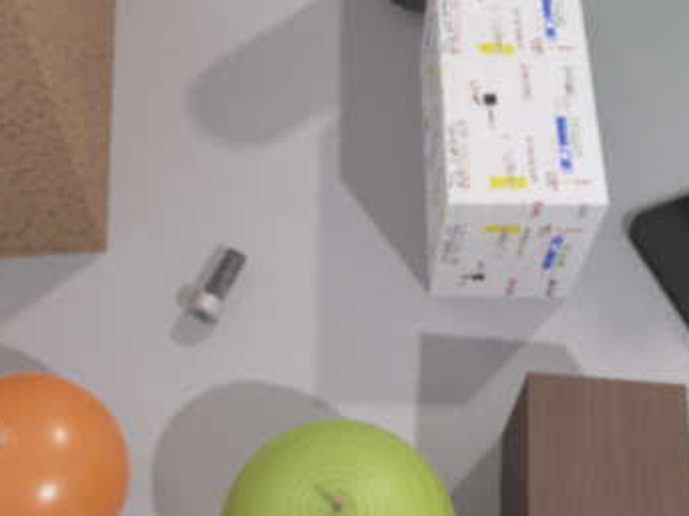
Operator: How far from the camera would you say pixel <71, 175> is?
Robot: 40.7cm
Operator: For this photo, is pixel <83, 406> or the bolt at pixel <217, 288> closer to the camera?
Robot: pixel <83, 406>
Operator: From where this photo was taken, how far away is the box at pixel <507, 123>?
Robot: 40.4cm
Operator: Tell me how far into the scene pixel <348, 496> sits, measured from the camera.
Robot: 33.0cm
Operator: For the log: distance between pixel <71, 175> and the bolt at pixel <217, 288>?
Robot: 7.7cm
Operator: Tell me the distance from the viewpoint to pixel <467, 119>.
Robot: 40.4cm
